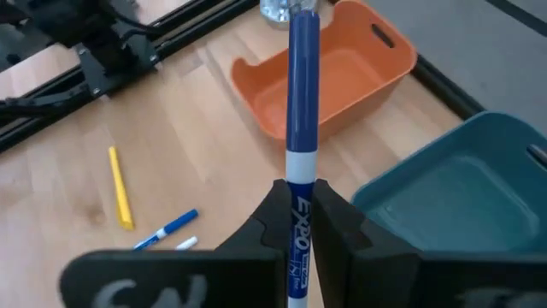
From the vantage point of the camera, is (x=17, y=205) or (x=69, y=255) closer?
(x=69, y=255)

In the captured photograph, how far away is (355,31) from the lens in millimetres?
395

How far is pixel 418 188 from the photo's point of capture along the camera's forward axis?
33.3 cm

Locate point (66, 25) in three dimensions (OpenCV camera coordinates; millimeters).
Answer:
(-272, -169, 362)

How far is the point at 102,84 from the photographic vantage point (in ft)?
1.507

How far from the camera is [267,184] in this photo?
37.0cm

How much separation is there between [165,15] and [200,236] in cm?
40.7

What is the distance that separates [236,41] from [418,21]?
4.805ft

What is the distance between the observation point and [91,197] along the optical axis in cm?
40.5

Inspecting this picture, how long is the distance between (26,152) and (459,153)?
651mm

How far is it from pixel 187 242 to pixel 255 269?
34.6cm

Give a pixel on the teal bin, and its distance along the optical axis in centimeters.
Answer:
(452,188), 32.8 centimeters

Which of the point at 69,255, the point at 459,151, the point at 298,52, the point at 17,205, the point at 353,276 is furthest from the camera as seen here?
the point at 17,205

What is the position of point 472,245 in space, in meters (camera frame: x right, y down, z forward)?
(0.221, 0.101, 0.302)

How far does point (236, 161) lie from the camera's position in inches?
15.40

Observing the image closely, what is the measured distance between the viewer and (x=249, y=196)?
0.368m

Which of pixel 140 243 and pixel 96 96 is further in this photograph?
pixel 96 96

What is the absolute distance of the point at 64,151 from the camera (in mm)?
448
